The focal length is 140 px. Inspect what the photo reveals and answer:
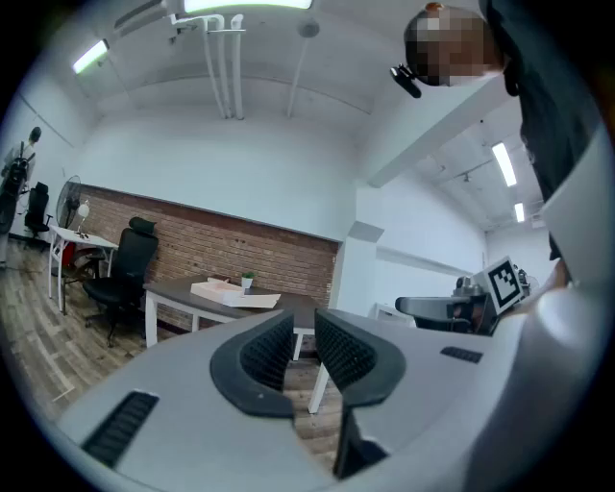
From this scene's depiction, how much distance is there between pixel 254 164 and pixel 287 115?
3.337ft

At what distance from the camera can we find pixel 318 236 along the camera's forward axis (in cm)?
161.7

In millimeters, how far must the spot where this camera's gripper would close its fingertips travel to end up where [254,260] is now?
1510

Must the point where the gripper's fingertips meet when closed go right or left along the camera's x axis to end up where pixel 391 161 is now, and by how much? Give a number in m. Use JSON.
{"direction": "right", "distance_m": 0.832}

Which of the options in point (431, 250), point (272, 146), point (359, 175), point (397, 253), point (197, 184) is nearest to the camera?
point (197, 184)

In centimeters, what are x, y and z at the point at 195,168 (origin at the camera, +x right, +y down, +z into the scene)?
(-129.2, -86.0, 131.9)

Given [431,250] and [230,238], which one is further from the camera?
[431,250]

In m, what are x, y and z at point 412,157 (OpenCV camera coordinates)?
(1.001, -0.818, 1.079)

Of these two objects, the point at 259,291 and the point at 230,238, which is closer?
the point at 259,291

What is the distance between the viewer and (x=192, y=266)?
1.31 metres

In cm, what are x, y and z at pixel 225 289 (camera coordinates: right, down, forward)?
(-65.8, 37.7, 104.2)

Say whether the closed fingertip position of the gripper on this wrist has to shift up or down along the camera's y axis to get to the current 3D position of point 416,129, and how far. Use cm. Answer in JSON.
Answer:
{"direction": "up", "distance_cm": 102.9}

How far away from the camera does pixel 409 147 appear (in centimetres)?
99.1

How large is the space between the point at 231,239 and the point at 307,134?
172.3 cm

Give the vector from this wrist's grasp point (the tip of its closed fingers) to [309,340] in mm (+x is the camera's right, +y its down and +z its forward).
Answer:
(21, 1093, 1395)

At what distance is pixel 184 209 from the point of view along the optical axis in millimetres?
1365

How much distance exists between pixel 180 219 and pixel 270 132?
1.57m

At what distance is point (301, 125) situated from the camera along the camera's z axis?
174.7 centimetres

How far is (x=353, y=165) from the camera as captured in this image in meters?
1.84

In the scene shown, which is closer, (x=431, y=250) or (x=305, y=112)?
(x=305, y=112)

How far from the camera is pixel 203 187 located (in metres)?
1.32

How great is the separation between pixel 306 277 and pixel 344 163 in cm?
157.6

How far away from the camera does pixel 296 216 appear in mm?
1539

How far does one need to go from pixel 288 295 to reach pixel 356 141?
2.41 m

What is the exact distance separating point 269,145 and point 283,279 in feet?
5.35

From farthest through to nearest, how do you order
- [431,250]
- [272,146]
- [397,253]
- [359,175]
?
1. [431,250]
2. [397,253]
3. [359,175]
4. [272,146]

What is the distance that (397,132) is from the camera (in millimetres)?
1110
